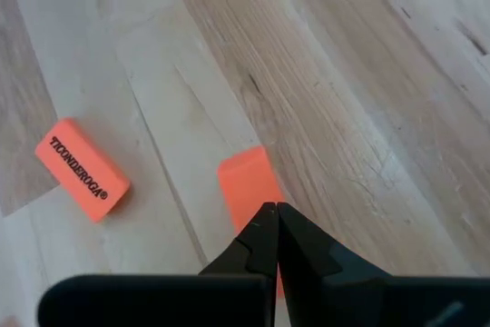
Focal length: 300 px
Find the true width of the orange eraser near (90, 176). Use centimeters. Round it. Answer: About 2 cm, judging by the image.
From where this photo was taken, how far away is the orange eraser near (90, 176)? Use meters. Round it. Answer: About 0.13 m from the camera.
